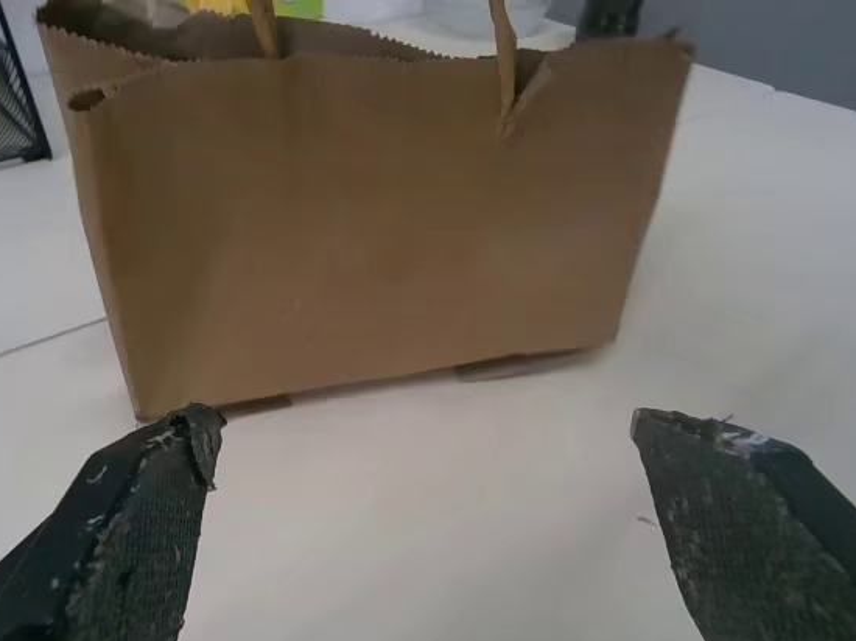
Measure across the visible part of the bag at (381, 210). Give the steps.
Physical size ≈ 19.4 cm
Opposite edges: (81, 210), (652, 210)
Size in pixels = 652 − 81 = 571 px
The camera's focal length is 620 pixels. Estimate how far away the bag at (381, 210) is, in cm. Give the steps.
Depth = focal length × physical size ÷ size in pixels = 620 × 19.4 ÷ 571 = 21.1 cm
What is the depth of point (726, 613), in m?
0.077
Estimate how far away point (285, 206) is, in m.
0.193
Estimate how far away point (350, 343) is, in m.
0.231
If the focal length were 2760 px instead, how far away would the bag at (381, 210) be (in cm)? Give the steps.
Depth = focal length × physical size ÷ size in pixels = 2760 × 19.4 ÷ 571 = 93.8 cm
